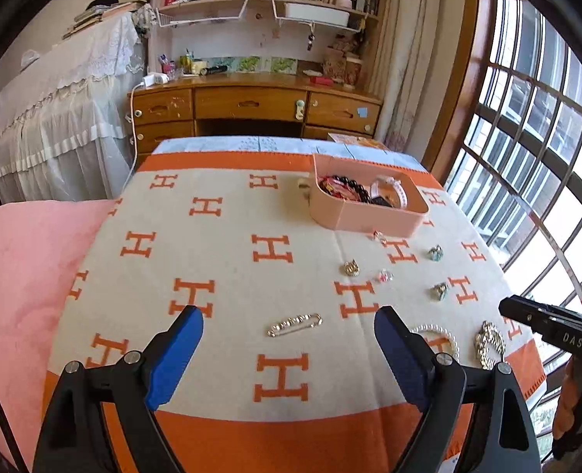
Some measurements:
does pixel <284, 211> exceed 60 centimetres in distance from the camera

no

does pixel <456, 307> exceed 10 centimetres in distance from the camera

yes

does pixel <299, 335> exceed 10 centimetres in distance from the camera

yes

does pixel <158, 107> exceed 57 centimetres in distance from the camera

yes

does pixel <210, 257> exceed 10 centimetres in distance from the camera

yes

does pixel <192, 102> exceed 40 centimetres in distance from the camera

yes

